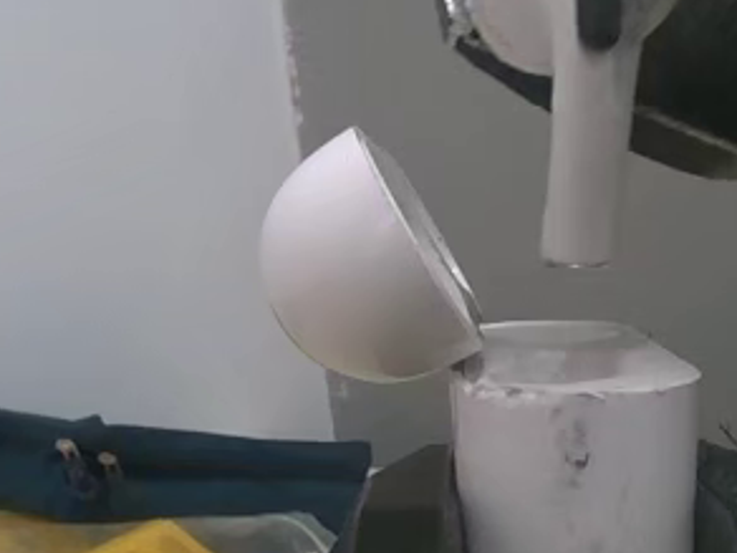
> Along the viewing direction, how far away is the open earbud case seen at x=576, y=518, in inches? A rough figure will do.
approx. 3 inches
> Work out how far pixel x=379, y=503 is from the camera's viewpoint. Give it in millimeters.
approx. 81 millimeters
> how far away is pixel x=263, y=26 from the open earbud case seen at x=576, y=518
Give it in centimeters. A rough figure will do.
approx. 87 centimeters
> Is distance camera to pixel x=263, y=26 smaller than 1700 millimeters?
yes
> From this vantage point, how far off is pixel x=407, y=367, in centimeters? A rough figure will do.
approx. 9 centimeters
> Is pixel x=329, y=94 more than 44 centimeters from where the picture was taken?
yes
